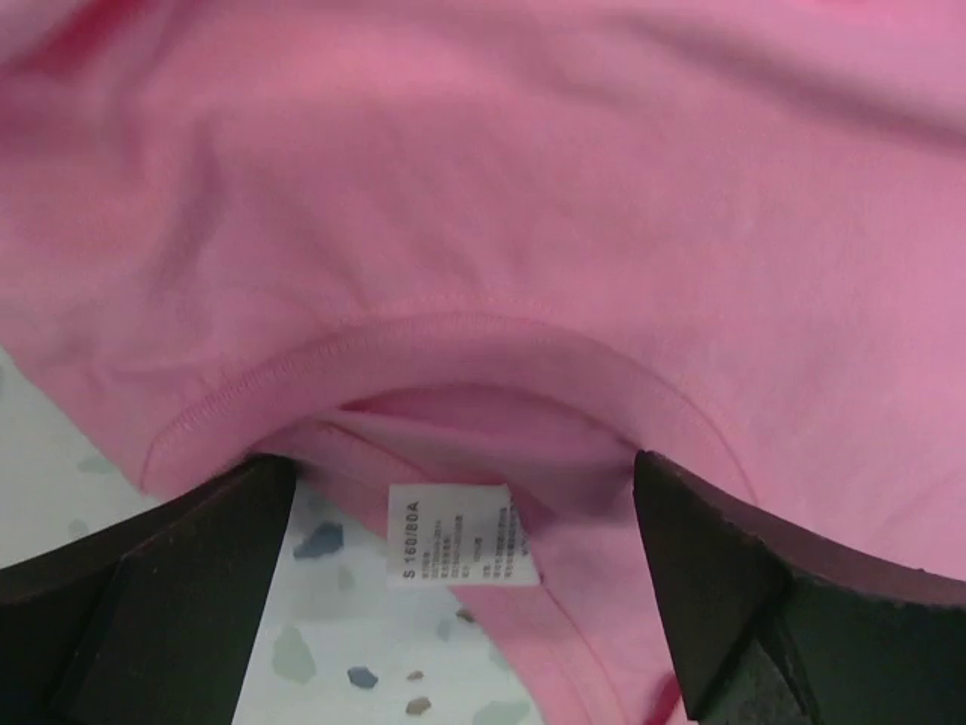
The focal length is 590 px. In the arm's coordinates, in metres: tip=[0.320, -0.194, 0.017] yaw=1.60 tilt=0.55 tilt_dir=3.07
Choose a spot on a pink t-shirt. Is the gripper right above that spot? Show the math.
Pink t-shirt: pixel (515, 242)
Going straight down, the gripper lands at: (460, 460)
Offset right in the image: about 0.014 m
Offset up in the image: about 0.055 m
Image right, in the arm's axes = (cos(yaw), sin(yaw)) = (cos(1.60), sin(1.60)) = (-0.029, 1.000)
Image up, in the arm's axes = (-sin(yaw), cos(yaw)) = (-1.000, -0.029)
Move = offset right * image right + offset up * image up = 0.014 * (-0.029, 1.000) + 0.055 * (-1.000, -0.029) = (-0.055, 0.012) m
Target = tip + move = (0.320, -0.194) + (-0.055, 0.012) = (0.265, -0.182) m
Length of the move = sqrt((-0.055)^2 + 0.012^2) = 0.056 m
Lined up (within 0.02 m)? 0.056 >= 0.02, so no
